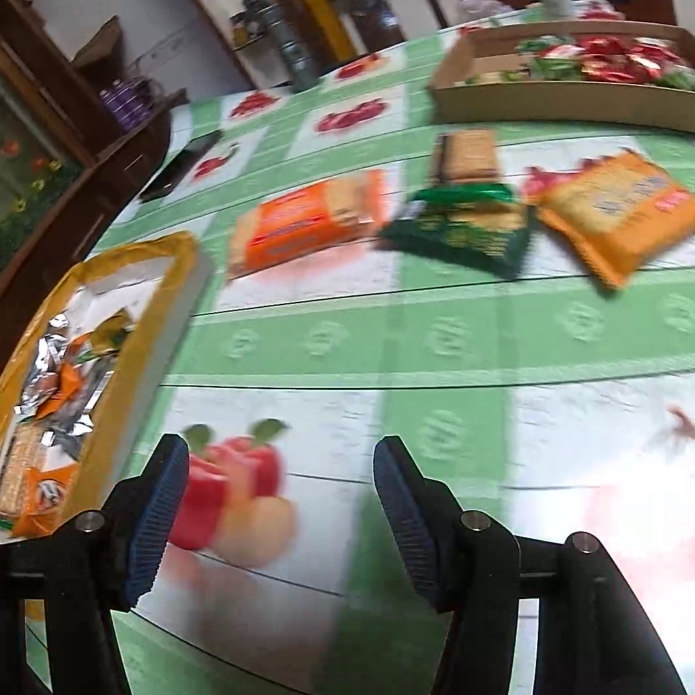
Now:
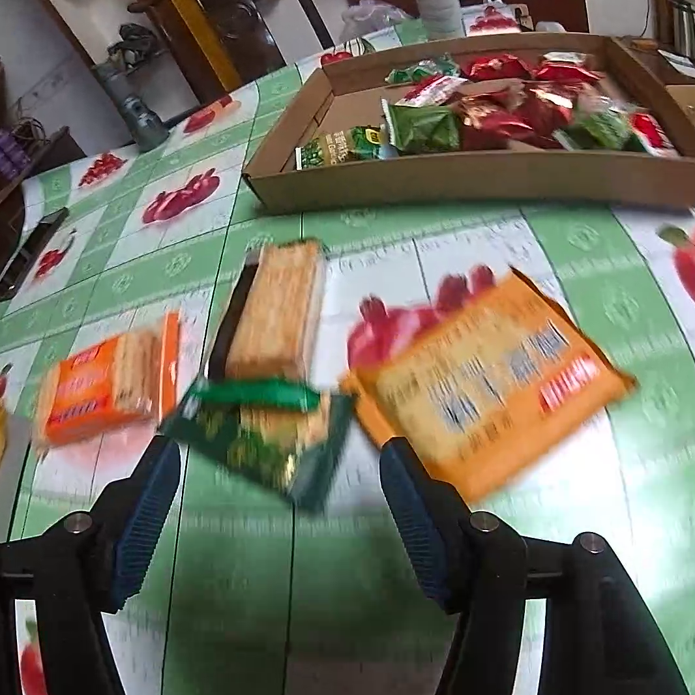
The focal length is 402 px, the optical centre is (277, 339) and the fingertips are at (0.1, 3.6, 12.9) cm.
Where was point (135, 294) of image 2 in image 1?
[323, 170]
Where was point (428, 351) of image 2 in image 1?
[584, 180]
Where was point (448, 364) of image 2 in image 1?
[599, 186]
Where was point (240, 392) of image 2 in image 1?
[464, 191]
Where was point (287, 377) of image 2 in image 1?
[497, 185]
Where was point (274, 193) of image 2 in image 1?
[452, 102]
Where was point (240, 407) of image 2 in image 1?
[453, 209]
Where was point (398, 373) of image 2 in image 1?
[567, 190]
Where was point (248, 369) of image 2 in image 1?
[466, 178]
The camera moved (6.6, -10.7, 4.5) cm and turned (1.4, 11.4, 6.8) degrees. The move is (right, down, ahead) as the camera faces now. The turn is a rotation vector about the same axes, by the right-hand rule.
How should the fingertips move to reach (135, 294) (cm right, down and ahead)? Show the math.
Match in image 1: (323, 170)
Lens distortion: too large to triangulate
Depth by eye ~ 29.1 cm
Right of the camera ~ -10.8 cm
Down from the camera ~ -3.4 cm
From the fingertips = (right, down, depth) - fingertips = (-10.8, -3.4, 29.1) - (0.1, 3.6, 12.9) = (-10.9, -7.0, 16.2) cm
Between the fingers? no
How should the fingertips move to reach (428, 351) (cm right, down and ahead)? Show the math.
Match in image 1: (584, 180)
Lens distortion: too large to triangulate
Depth by eye ~ 15.0 cm
Right of the camera ~ 5.9 cm
Down from the camera ~ 0.5 cm
From the fingertips = (right, down, depth) - fingertips = (5.9, 0.5, 15.0) - (0.1, 3.6, 12.9) = (5.8, -3.1, 2.1) cm
Between the fingers? no
